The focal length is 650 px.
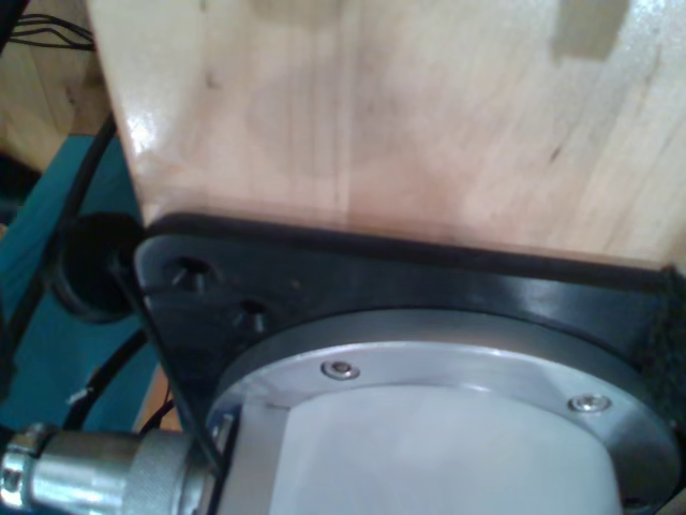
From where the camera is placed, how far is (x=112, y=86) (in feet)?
0.356

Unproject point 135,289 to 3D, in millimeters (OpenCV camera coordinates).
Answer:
(-44, 6, 139)

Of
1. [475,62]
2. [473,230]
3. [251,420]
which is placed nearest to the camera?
[475,62]

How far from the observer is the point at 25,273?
88.2cm

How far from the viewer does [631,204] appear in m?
0.113

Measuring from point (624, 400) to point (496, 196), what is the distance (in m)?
0.052

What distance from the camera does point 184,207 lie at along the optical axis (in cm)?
12.7

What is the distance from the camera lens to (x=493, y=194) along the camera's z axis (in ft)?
0.377

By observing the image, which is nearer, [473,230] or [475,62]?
[475,62]

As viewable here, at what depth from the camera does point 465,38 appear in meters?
0.094

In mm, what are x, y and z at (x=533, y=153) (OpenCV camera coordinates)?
(32, -18, 108)

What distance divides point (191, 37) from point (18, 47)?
3.212 ft

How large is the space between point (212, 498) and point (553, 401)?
74 millimetres

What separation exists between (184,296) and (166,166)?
32 millimetres

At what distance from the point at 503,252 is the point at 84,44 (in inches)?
36.41

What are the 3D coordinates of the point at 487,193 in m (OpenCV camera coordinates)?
(0.026, -0.012, 0.115)

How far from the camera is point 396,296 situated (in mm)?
130

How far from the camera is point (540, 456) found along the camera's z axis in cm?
13.1

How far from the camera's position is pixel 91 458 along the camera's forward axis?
14.7 centimetres

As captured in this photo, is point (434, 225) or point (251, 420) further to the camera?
point (251, 420)

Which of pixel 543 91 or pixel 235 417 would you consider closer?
pixel 543 91

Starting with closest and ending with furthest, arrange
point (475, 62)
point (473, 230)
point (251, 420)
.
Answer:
1. point (475, 62)
2. point (473, 230)
3. point (251, 420)

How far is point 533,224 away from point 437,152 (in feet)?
0.078
